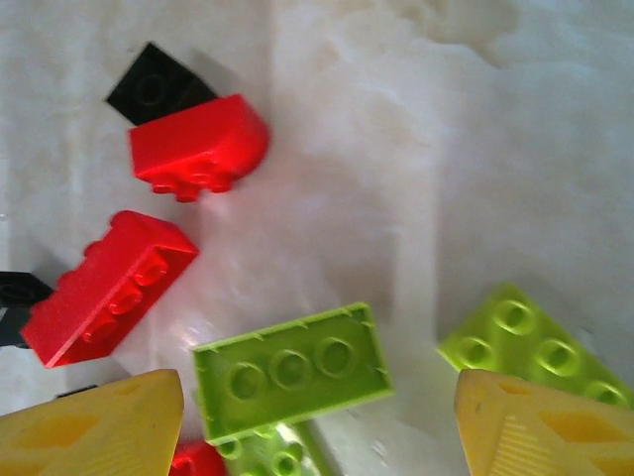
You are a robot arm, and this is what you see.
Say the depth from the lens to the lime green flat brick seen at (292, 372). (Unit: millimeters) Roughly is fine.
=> 134mm.
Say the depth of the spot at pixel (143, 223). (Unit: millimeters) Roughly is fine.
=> 144mm.
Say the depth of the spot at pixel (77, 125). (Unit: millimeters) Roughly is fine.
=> 192mm.
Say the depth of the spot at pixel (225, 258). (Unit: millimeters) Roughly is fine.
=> 165mm.
